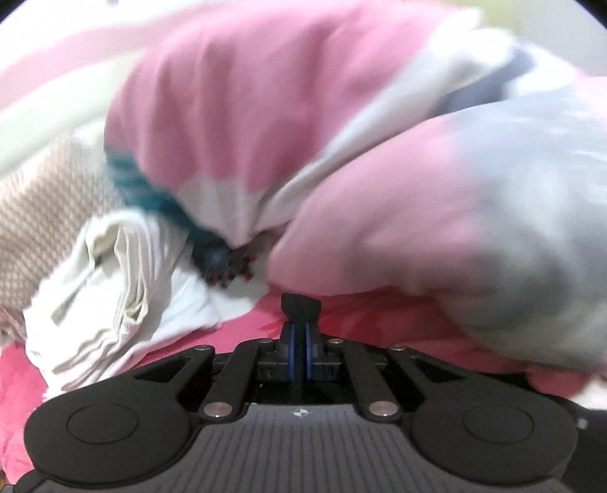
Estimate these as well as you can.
**Compute the depth of the point at column 260, row 291 in camera coordinates. Give it in meters.**
About 0.355 metres

**Tell me: the point at column 232, row 271 or the point at column 432, row 130, which is nearer the camera?**
The point at column 432, row 130

**Compute the depth of the point at column 232, row 335 in camera coordinates. Give it in meters.**
About 0.308 metres

**Identify the one closer to the camera: the point at column 232, row 358 or the point at column 241, row 215.**
The point at column 232, row 358

**I'd like the distance from the camera to the point at column 446, row 294. Give it in meters.**
About 0.167 metres

**How far does the point at column 241, row 215 sit from the point at column 260, row 291? Give it in meters.**
About 0.138 metres

**How far from the point at column 446, row 294 is the point at column 232, row 335? Give it in meters.**
About 0.230 metres

